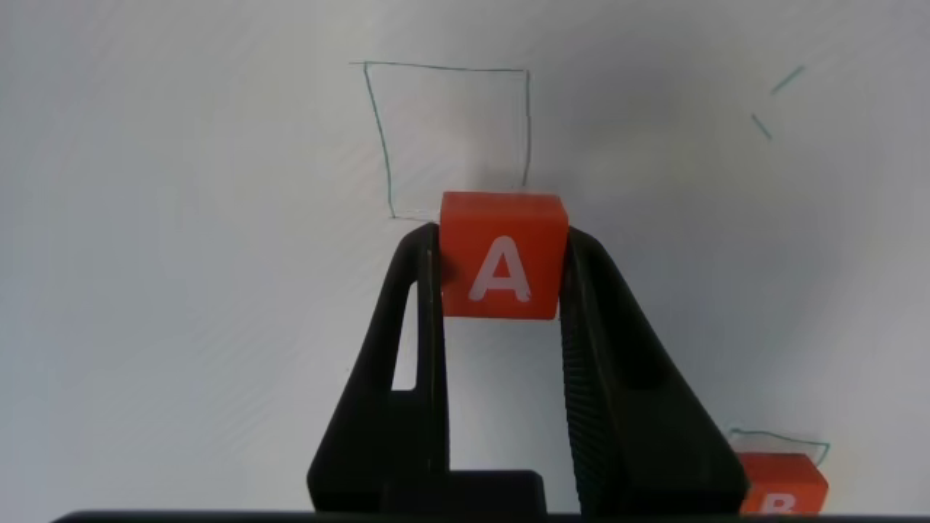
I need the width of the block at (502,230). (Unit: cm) 2.9
